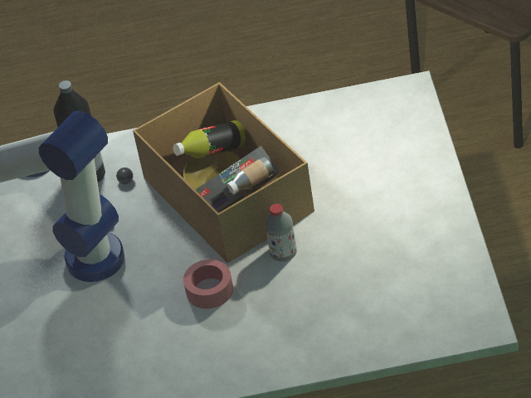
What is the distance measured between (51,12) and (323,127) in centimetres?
191.4

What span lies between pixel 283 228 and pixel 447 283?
0.41 meters

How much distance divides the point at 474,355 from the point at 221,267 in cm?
63.9

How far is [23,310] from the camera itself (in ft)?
15.33

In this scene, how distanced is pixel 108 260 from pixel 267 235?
0.39m

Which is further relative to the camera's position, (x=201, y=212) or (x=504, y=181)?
(x=504, y=181)

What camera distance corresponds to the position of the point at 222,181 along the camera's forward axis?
4.72m

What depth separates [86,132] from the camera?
14.472 ft

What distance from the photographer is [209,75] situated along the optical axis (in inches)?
248.51

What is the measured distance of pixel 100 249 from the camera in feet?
15.36

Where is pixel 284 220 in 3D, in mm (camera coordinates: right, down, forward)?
(44, 50, 4604)

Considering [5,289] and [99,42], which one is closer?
[5,289]

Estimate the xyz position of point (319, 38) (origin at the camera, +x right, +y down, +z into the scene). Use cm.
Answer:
(17.5, -52.4, 637.5)

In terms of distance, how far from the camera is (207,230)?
4705 mm

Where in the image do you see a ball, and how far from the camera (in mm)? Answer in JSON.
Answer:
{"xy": [124, 176], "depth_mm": 4896}

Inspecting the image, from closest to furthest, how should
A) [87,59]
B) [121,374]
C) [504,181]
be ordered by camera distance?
[121,374] → [504,181] → [87,59]

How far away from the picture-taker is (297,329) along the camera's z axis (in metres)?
4.53

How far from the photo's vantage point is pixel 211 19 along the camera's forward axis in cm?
650.4
